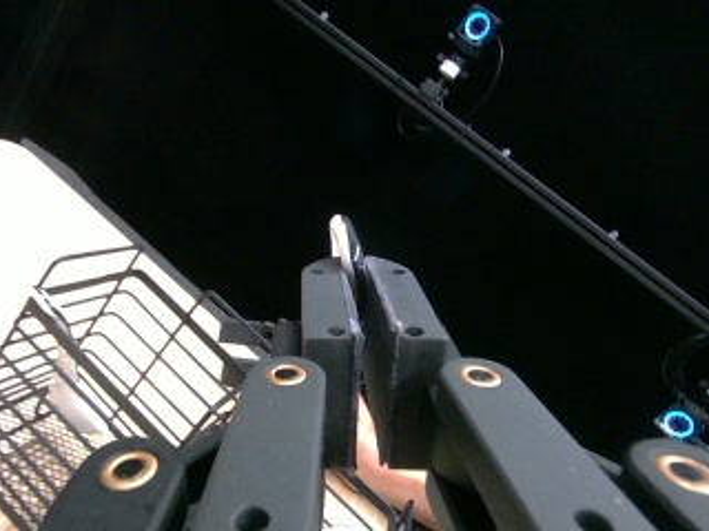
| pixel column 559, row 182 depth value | 1.14 meters |
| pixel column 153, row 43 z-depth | 1.31 meters |
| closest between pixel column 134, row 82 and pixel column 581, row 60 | Pixel column 581, row 60 |
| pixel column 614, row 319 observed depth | 1.17 meters |
